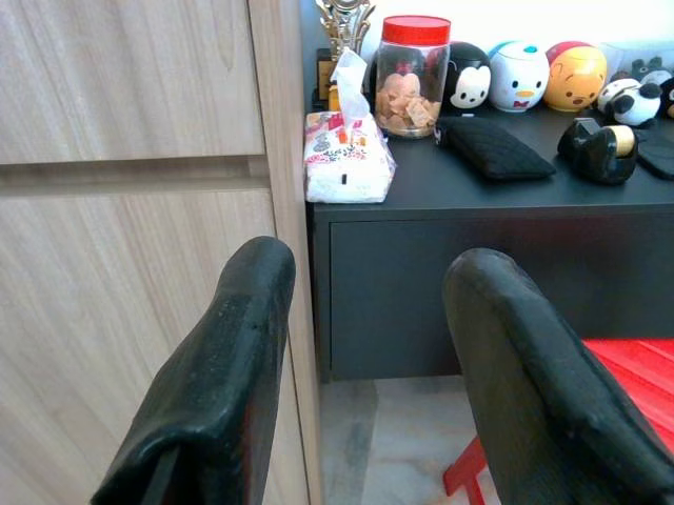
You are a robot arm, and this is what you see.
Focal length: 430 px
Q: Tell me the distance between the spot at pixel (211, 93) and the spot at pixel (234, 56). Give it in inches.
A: 1.0
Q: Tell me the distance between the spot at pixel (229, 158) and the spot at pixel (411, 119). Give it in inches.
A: 17.4
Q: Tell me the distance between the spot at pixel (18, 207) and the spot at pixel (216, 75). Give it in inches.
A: 6.6
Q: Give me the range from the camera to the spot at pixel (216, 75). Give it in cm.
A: 23.7
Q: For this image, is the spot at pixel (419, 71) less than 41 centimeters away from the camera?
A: No
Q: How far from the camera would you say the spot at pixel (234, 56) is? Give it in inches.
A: 9.1
